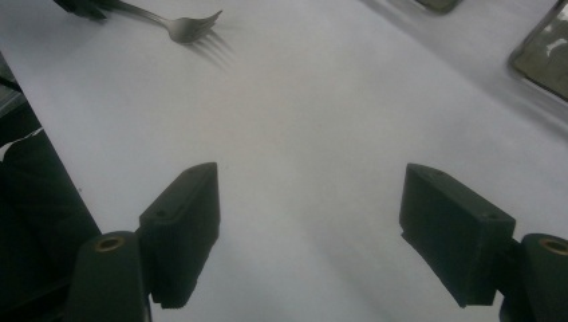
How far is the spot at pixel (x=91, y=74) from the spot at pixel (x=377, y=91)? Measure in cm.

22.0 centimeters.

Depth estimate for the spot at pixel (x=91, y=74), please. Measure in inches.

9.1 inches.

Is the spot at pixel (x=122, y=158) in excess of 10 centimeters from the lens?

Yes.

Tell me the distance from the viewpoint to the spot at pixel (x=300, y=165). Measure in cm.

18.3 centimeters.

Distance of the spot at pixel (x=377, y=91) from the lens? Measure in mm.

189 millimeters.

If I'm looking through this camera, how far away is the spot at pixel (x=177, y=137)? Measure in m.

0.203 meters.

